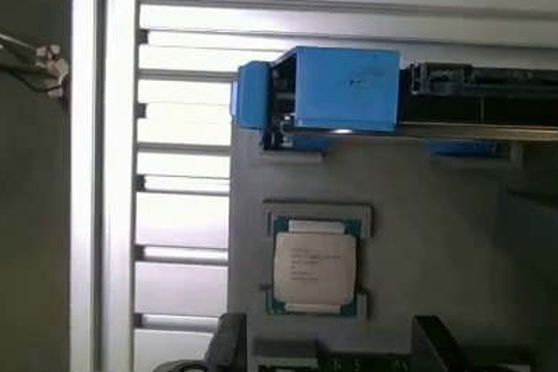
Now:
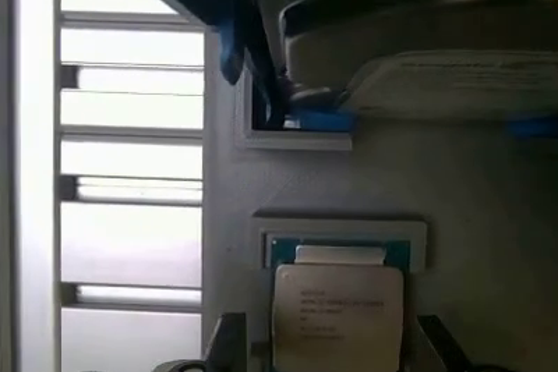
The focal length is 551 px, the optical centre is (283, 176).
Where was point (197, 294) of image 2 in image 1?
[225, 253]
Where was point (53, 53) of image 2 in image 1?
[133, 95]
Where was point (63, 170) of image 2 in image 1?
[138, 171]
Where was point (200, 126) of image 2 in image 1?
[228, 144]
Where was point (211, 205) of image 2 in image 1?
[235, 195]
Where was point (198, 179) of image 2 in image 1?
[227, 177]
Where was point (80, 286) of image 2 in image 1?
[147, 247]
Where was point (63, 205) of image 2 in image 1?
[138, 194]
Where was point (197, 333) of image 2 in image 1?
[225, 281]
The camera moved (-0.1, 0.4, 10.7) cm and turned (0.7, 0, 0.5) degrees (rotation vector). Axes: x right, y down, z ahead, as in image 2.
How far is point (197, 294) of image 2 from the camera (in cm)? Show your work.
In image 1: (225, 253)
Lens distortion: small
With the camera's turn undone = (225, 253) rotated by (-0.7, 0, -0.5) degrees = (226, 260)
Parallax in y = 260 − 294 = -34 px
Pixels from centre = 260 − 176 = 84 px
Depth = (focal length × move down − pixels from centre × move ahead) / parallax = (551 × 0.4 − 84 × 10.7) / (-34) = (220.4 − 898.8) / (-34) = -678.4 / (-34) = 20.0 cm
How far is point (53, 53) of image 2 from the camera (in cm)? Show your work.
In image 1: (133, 95)
Lens distortion: small
With the camera's turn undone = (133, 95) rotated by (-0.7, 0, -0.5) degrees = (133, 103)
Parallax in x = 133 − 53 = 80 px
Pixels from centre = 133 − 283 = -150 px
Depth = (focal length × move right − pixels from centre × move ahead) / parallax = (551 × (-0.1) − (-150) × 10.7) / 80 = (-55.1 − (-1605)) / 80 = 1549.9 / 80 = 19.4 cm
